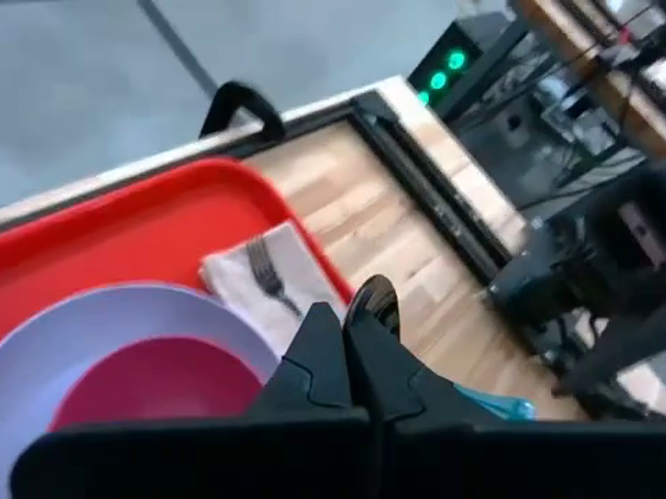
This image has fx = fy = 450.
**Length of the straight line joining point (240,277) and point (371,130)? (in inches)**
My estimate is 12.4 inches.

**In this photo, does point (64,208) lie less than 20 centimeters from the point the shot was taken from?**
no

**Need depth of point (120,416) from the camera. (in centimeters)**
It's 30.0 centimeters away.

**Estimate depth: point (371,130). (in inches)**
Depth: 25.3 inches.

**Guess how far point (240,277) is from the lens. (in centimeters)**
Roughly 44.5 centimeters from the viewpoint.

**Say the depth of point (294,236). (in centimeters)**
Looks like 48.1 centimeters.

